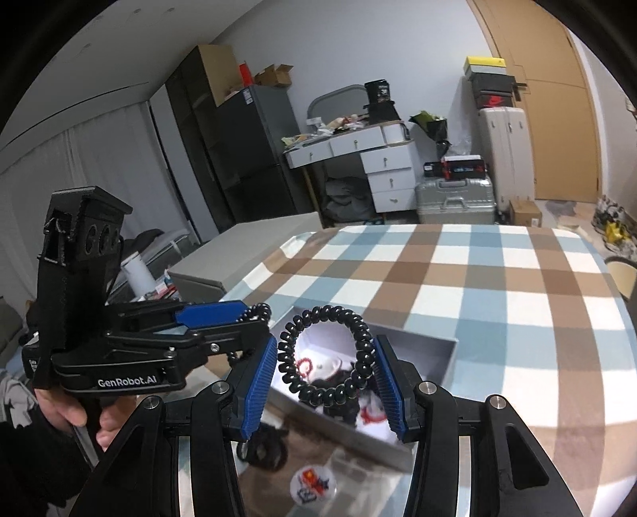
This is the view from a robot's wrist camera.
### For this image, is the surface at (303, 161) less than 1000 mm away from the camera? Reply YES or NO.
NO

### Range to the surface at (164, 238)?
1575 mm

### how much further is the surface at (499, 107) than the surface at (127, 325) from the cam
761 mm

